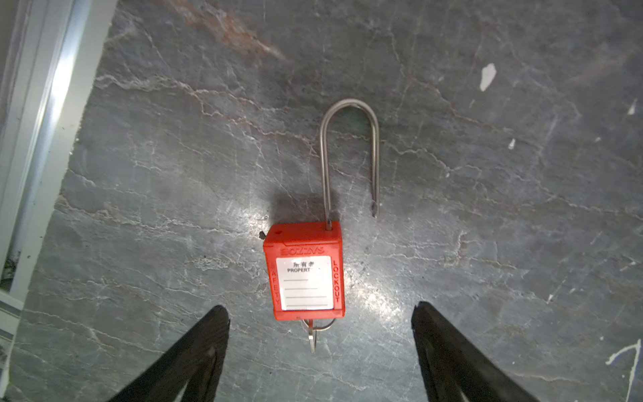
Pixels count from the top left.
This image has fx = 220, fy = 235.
Verify: the point at <117, 336> has smaller depth from the camera than the point at <400, 134>. Answer yes or no.
=> no
Where along the depth axis is the point at <255, 160>, counting from the camera? A rough figure will do.
=> 0.12 meters
What's the distance to the point at <215, 192> from the camera position? A rough figure will do.
=> 0.12 meters
Has the point at <408, 213> got more than 0.2 meters of space between it and the camera? Answer yes or no.
=> no
How much distance separates the camera from the point at <400, 285>? A rough figure will do.
=> 0.14 meters
Find the depth of the point at <293, 279>. A rough figure will do.
=> 0.11 meters
